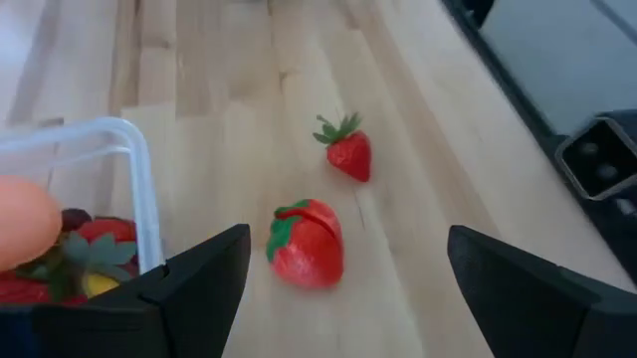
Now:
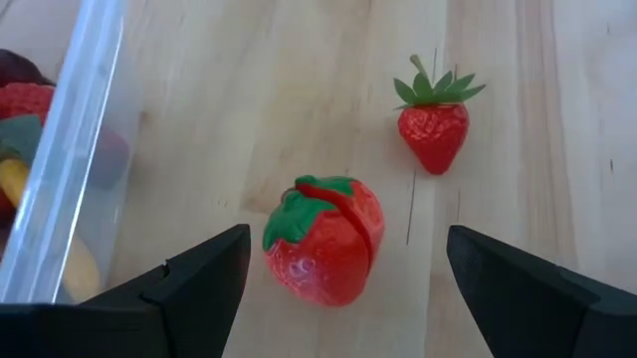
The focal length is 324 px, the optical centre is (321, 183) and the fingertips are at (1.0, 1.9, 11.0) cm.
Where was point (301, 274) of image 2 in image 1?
[297, 268]
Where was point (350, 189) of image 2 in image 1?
[307, 204]
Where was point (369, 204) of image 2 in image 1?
[323, 208]
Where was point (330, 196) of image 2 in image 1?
[297, 212]
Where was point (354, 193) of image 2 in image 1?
[310, 205]
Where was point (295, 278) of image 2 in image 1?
[295, 272]
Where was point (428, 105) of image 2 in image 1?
[339, 140]
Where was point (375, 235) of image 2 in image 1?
[334, 225]
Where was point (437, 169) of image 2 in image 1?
[364, 177]
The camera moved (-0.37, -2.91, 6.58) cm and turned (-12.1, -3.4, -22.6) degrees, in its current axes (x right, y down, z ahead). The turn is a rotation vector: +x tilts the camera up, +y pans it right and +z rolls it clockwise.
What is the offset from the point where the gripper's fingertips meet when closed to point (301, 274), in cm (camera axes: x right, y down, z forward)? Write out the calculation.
Match in image 1: (297, 268)
Lens distortion: small
Corrected for the turn = (297, 268) rotated by (12.1, 3.4, 22.6) degrees = (300, 188)
Disparity in y = 188 - 274 = -86 px
Pixels from centre = 188 - 183 = 5 px
Depth = (focal length * move down - pixels from centre * move ahead) / disparity = (324 * (-2.91) - 5 * 6.58) / (-86) = (-942.84 - 32.9) / (-86) = -975.74 / (-86) = 11.3 cm
Right of the camera = (x - centre x) * depth / focal length = (301 - 321) * 11.3 / 324 = -0.7 cm
Down from the camera = (y - centre y) * depth / focal length = (274 - 183) * 11.3 / 324 = 3.2 cm
From the fingertips = (right, down, depth) - fingertips = (-0.7, 3.2, 11.3) - (1.0, 1.9, 11.0) = (-1.7, 1.3, 0.3) cm
Would the fingertips close on that exact spot? maybe
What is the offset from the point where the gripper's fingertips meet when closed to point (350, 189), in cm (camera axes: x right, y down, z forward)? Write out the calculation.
Match in image 1: (307, 204)
Lens distortion: small
Corrected for the turn = (307, 204) rotated by (12.1, 3.4, 22.6) degrees = (332, 134)
Disparity in y = 134 - 189 = -55 px
Pixels from centre = 134 - 183 = -49 px
Depth = (focal length * move down - pixels from centre * move ahead) / disparity = (324 * (-2.91) - (-49) * 6.58) / (-55) = (-942.84 - (-322.42)) / (-55) = -620.42 / (-55) = 11.3 cm
Right of the camera = (x - centre x) * depth / focal length = (350 - 321) * 11.3 / 324 = 1.0 cm
Down from the camera = (y - centre y) * depth / focal length = (189 - 183) * 11.3 / 324 = 0.2 cm
From the fingertips = (right, down, depth) - fingertips = (1.0, 0.2, 11.3) - (1.0, 1.9, 11.0) = (0.0, -1.7, 0.3) cm
Would the fingertips close on that exact spot? maybe
